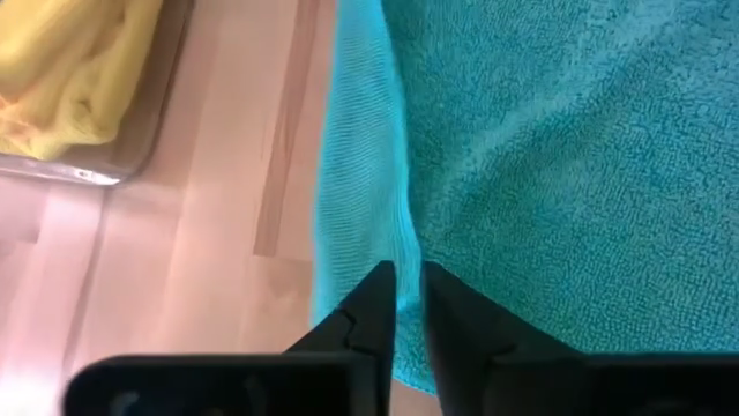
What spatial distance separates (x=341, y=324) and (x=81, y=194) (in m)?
0.21

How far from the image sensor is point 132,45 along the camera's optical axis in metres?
0.18

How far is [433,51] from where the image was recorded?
0.533 ft

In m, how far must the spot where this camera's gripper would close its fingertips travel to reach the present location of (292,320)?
0.08

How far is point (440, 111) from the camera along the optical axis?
0.16 metres

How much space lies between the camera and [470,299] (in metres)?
0.08

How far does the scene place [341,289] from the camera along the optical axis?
5.66 inches

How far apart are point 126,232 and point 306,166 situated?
4.06 inches

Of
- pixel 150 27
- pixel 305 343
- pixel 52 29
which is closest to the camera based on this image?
pixel 305 343

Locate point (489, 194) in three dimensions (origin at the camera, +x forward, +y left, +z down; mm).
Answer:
(143, -44, -6)

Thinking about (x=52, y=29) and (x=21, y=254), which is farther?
(x=21, y=254)

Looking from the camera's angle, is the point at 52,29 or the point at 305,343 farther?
the point at 52,29

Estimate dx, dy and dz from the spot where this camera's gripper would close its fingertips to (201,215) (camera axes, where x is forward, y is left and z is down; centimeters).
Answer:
(7.7, 9.6, -1.7)

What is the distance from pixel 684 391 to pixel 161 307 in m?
0.20

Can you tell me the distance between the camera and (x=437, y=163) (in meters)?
0.15

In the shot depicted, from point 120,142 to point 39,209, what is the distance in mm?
66

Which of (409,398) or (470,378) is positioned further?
(409,398)

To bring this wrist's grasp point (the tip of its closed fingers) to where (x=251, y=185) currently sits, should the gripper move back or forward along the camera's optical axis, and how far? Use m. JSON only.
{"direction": "forward", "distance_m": 0.074}

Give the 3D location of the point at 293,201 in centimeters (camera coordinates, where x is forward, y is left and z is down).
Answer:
(17.7, 3.7, -0.5)

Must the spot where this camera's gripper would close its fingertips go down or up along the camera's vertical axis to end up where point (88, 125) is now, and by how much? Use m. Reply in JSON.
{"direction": "up", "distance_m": 0.057}

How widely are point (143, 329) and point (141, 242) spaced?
0.04 m

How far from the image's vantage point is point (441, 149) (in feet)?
0.50

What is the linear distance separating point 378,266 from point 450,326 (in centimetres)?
3.2

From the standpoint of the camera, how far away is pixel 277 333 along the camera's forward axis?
0.17 m

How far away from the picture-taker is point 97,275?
19.3 centimetres

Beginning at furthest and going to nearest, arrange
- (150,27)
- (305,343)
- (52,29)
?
(150,27) → (52,29) → (305,343)

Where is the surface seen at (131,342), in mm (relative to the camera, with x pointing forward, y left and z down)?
(182, 119, 65)
